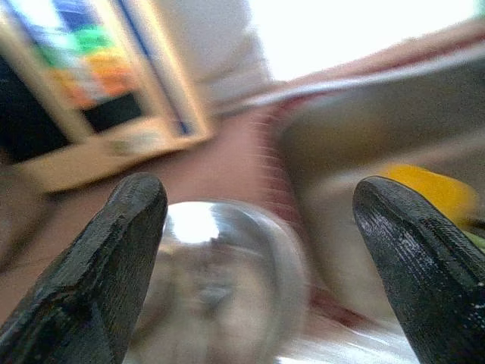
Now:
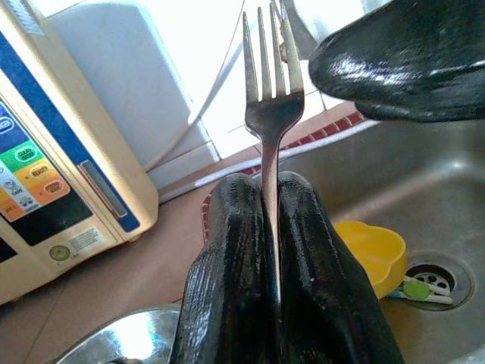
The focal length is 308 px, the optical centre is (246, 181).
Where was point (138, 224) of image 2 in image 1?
[198, 131]
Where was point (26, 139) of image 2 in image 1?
[103, 24]
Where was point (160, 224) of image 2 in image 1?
[216, 135]
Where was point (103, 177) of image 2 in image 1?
[172, 76]
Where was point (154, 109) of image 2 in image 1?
[222, 14]
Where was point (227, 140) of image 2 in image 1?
[292, 61]
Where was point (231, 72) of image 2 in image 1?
out of view
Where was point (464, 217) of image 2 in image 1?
out of view
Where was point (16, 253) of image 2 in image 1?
[85, 139]
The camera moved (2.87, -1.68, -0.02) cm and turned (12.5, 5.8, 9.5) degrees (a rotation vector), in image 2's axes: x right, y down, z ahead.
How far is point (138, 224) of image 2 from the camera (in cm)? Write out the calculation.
Same point in image 1: (198, 131)
Lens distortion: small
Without the rotation = (198, 131) rotated by (-12.5, -5.8, -9.5) degrees = (164, 209)
Disparity in x = 164 - 138 = 26 px
Pixels from centre = 164 - 246 = -82 px
Depth = (focal length * move right - pixels from centre * move ahead) / disparity = (308 * 2.87 - (-82) * (-0.02)) / 26 = (883.96 - 1.64) / 26 = 882.32 / 26 = 33.9 cm
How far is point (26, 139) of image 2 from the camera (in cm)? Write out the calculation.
Same point in image 1: (103, 24)
Lens distortion: small
Without the rotation = (103, 24) rotated by (-12.5, -5.8, -9.5) degrees = (57, 122)
Disparity in x = 57 - 26 = 31 px
Pixels from centre = 57 - 246 = -189 px
Depth = (focal length * move right - pixels from centre * move ahead) / disparity = (308 * 2.87 - (-189) * (-0.02)) / 31 = (883.96 - 3.78) / 31 = 880.18 / 31 = 28.4 cm
